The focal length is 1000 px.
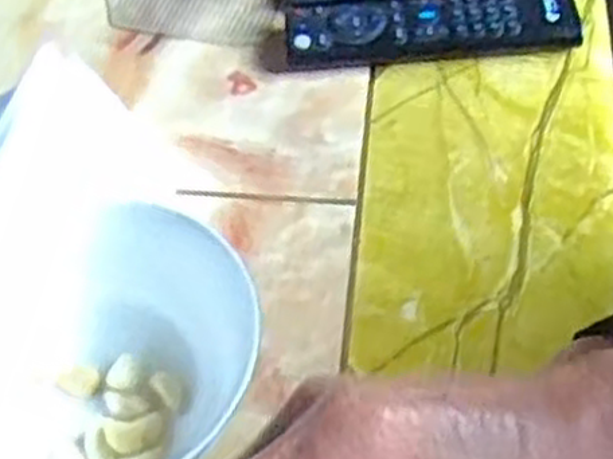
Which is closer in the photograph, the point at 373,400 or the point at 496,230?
the point at 373,400

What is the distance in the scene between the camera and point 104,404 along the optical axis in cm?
41.3

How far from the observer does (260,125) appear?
1.777ft

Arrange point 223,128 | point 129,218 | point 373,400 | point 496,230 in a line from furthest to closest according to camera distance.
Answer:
point 223,128 → point 496,230 → point 129,218 → point 373,400

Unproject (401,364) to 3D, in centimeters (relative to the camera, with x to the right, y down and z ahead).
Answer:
(4.2, 5.9, 44.2)

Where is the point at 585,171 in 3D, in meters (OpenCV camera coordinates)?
(0.141, -0.029, 0.509)

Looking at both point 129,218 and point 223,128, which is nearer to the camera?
point 129,218

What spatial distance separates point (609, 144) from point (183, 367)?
25.9cm

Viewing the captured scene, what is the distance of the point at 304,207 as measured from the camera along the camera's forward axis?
19.91 inches

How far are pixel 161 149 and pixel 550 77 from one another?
21.6cm

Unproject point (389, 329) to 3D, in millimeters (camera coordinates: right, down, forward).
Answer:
(37, 45, 453)

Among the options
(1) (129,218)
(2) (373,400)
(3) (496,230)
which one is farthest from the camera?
(3) (496,230)

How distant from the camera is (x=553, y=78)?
0.553m

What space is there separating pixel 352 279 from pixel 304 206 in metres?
0.053

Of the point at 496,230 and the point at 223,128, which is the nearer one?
the point at 496,230

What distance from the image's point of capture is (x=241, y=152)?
20.91 inches

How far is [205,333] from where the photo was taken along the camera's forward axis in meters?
0.406

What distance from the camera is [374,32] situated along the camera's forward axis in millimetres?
561

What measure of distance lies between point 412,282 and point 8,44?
0.287m

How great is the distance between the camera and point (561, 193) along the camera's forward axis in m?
0.498

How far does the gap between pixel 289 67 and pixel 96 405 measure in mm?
237

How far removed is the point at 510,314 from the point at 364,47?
184 millimetres

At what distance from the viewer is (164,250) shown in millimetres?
414
